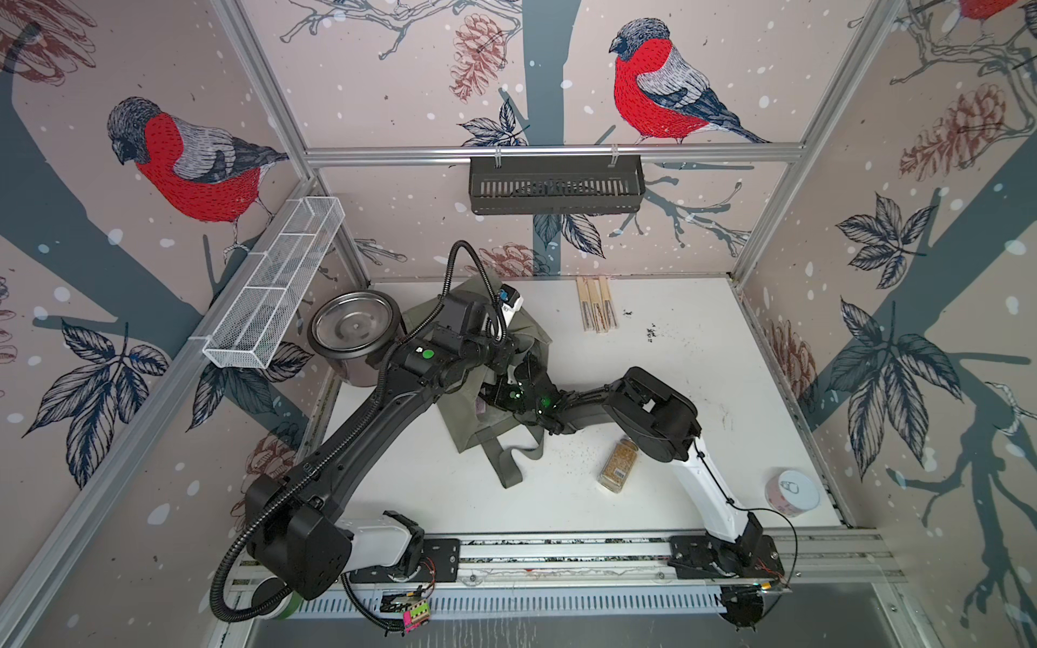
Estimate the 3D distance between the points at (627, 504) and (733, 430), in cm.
31.4
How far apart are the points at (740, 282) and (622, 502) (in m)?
0.818
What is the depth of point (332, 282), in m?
1.131
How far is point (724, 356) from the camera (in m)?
1.052
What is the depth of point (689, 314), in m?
1.143
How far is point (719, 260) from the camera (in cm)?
121.9
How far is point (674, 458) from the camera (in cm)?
57.9
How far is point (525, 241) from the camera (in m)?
1.182
